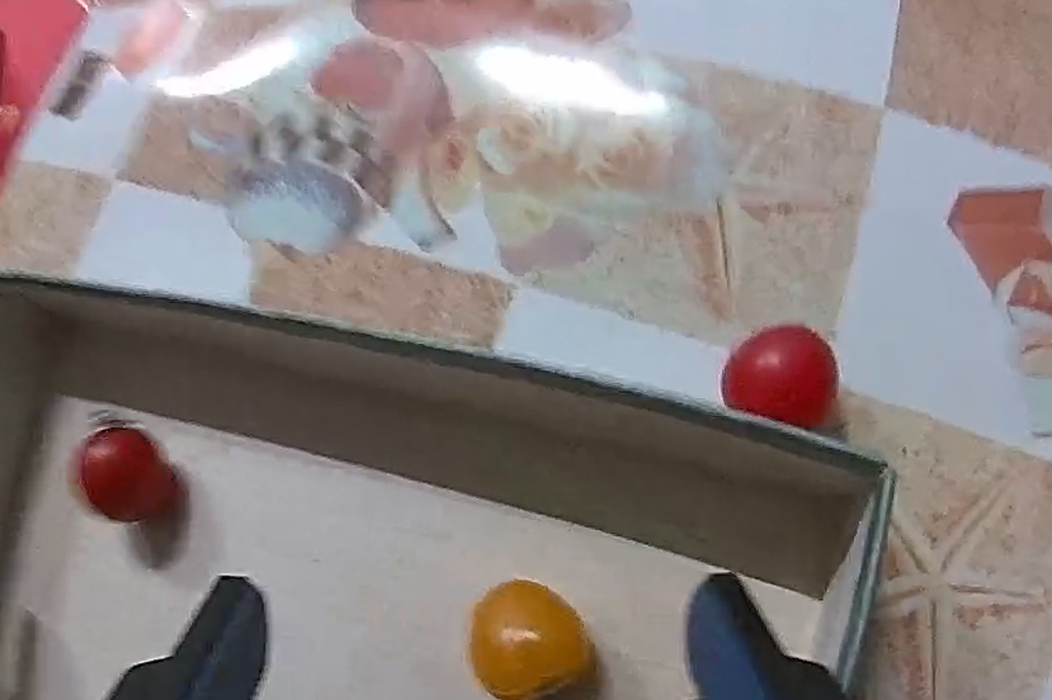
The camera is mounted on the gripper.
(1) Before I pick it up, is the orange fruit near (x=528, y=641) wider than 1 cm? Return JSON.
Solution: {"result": true}
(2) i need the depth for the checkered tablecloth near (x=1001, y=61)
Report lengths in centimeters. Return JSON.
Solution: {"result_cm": 14}
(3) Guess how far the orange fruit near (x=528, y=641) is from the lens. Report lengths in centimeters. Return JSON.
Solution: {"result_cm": 13}
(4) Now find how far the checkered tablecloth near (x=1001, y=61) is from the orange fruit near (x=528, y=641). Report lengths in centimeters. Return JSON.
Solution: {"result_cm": 16}
